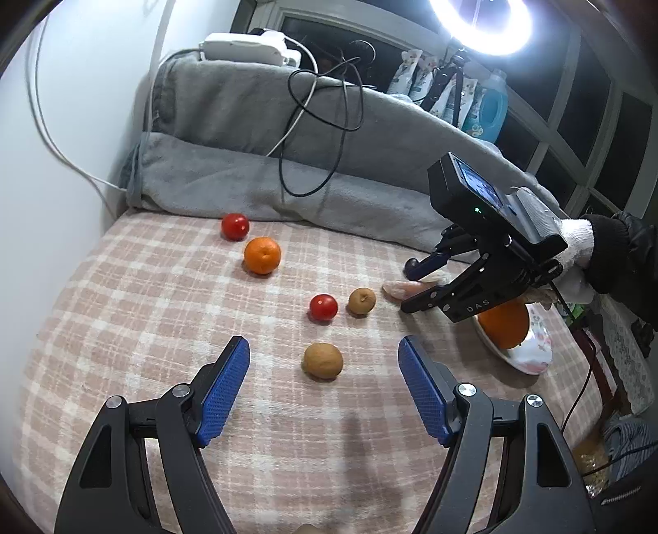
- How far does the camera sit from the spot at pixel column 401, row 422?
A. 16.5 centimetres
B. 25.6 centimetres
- A. 16.5 centimetres
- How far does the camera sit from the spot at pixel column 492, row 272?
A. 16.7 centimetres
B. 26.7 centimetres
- A. 16.7 centimetres
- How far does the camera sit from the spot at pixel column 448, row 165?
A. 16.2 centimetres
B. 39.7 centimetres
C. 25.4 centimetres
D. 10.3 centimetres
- A. 16.2 centimetres
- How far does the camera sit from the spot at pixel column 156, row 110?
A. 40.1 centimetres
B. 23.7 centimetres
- B. 23.7 centimetres
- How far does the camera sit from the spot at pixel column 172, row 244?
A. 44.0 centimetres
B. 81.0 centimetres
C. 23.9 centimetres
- C. 23.9 centimetres
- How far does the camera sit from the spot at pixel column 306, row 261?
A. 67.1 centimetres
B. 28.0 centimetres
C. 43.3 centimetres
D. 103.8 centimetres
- B. 28.0 centimetres
